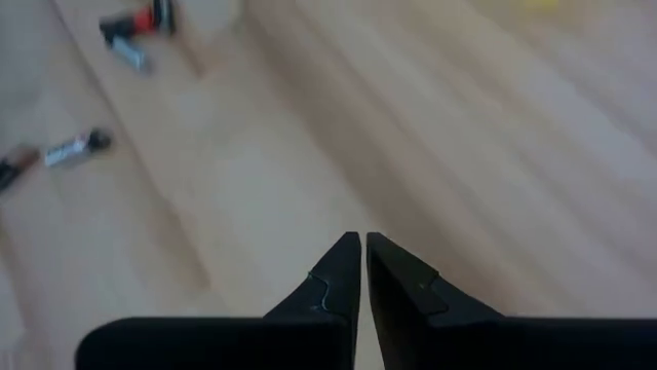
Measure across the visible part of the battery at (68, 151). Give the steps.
Physical size ≈ 5.7 cm
Edge pixels: (44, 162), (109, 134)
Size in the image = √((109 − 44)² + (162 − 134)²) = 71 px
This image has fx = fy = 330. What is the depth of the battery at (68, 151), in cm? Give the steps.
Distance = focal length × physical size / size in the image = 330 × 5.7 / 71 = 26.5 cm
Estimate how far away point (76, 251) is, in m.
0.247
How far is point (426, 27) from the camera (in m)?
0.226
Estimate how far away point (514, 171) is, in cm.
19.3
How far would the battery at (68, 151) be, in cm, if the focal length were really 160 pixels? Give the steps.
Distance = focal length × physical size / size in the image = 160 × 5.7 / 71 = 12.8 cm
